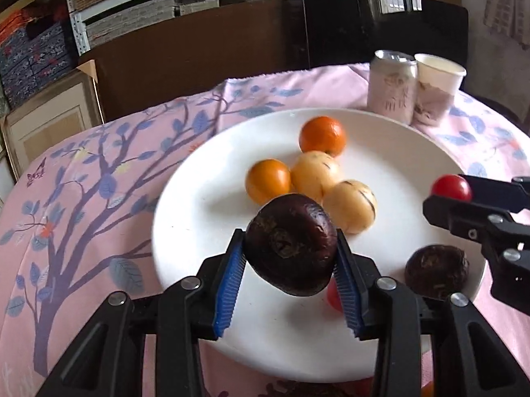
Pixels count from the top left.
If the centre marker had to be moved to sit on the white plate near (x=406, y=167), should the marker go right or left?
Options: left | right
right
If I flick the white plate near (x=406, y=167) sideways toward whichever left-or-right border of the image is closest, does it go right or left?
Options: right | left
right
